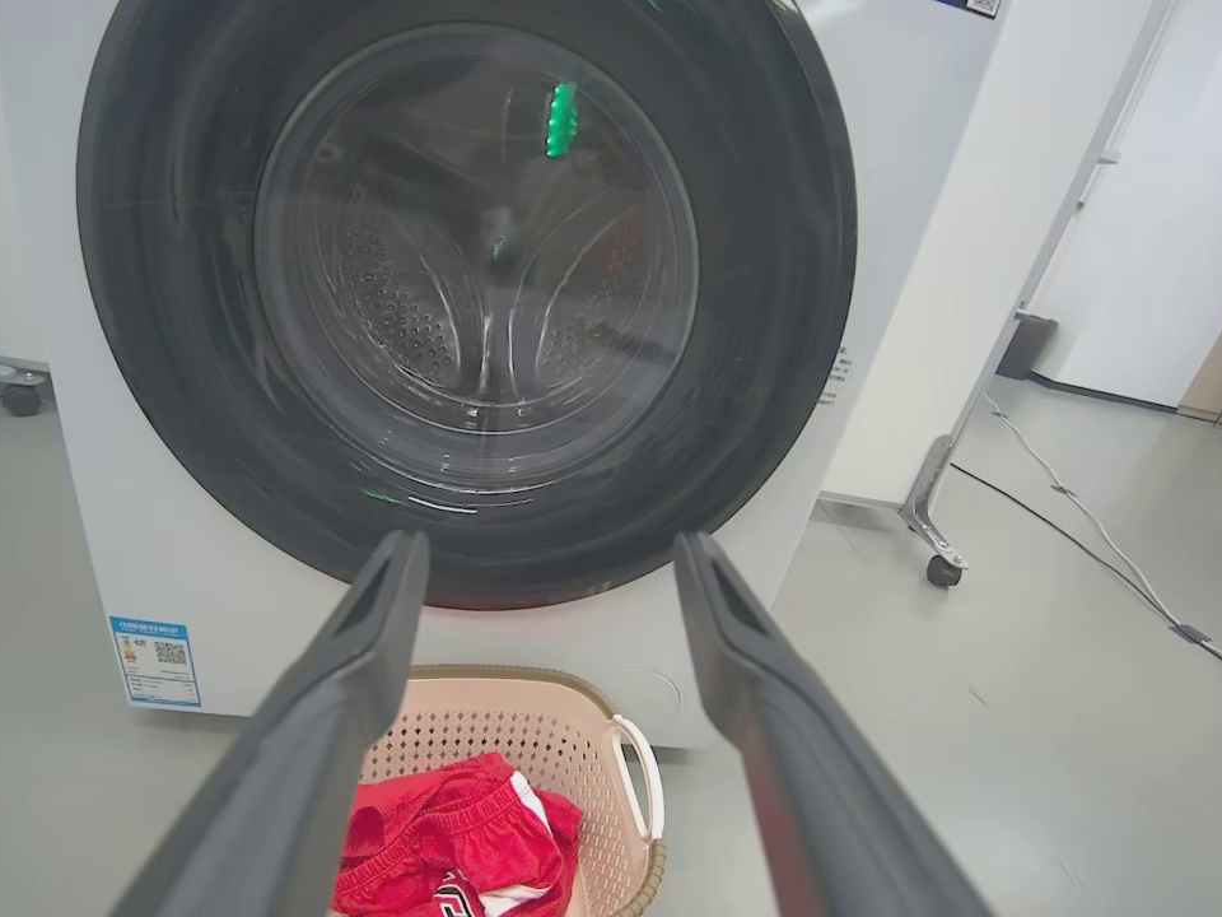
need width of the perforated steel drum
In mm, please. Roughly is fine. Digits only. Answer: 283
What distance separates the perforated steel drum from the camera in mm? Roughly is fine. Digits only. Answer: 457
I want to know how far the washing machine door is from the camera. In mm, please. Roughly is fine. Digits only. Answer: 448
What's the as-the-crow-flies distance from the perforated steel drum to the washing machine door in mm? Roughly is fine. Digits only. Answer: 48
